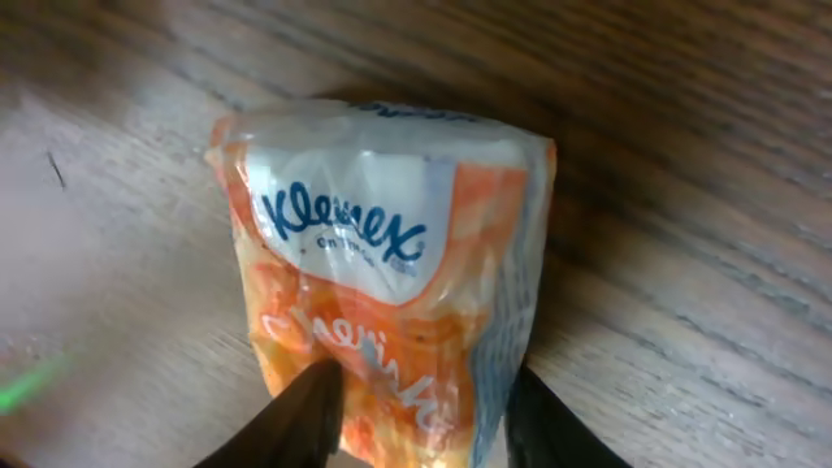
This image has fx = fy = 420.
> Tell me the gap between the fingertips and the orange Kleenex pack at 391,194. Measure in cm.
5 cm
